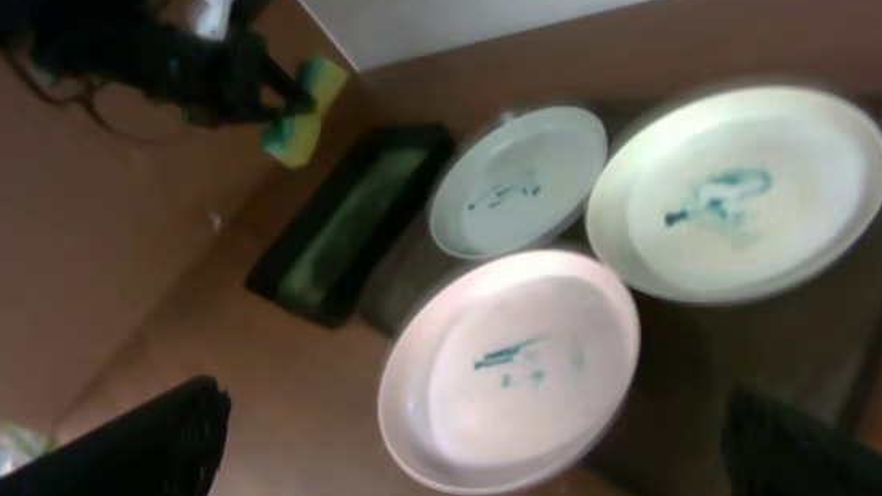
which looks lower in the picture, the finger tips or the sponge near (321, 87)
The finger tips.
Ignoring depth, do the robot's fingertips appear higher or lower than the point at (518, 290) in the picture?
Lower.
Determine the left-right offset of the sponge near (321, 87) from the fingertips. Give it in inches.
Left by 5.4 in.
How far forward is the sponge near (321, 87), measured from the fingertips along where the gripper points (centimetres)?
40.5 cm.
